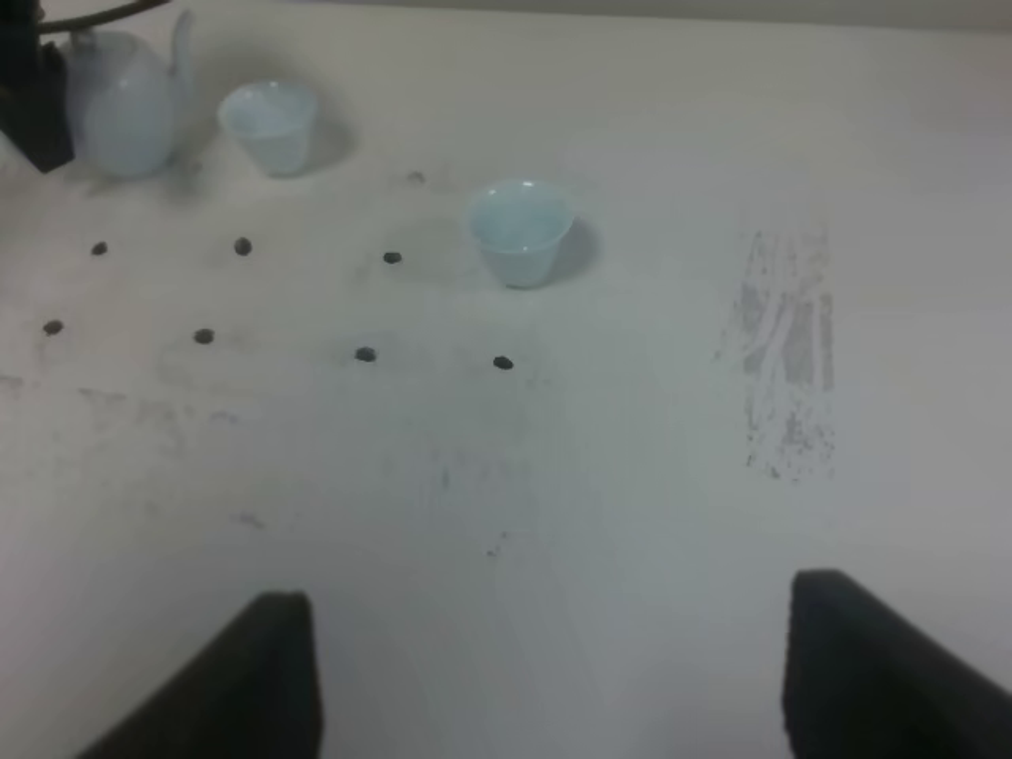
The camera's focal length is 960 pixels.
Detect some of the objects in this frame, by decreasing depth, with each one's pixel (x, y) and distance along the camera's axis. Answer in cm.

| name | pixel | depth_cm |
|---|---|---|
| white cup | [272, 120] | 60.5 |
| white teapot | [125, 105] | 56.8 |
| white cup | [519, 228] | 52.6 |

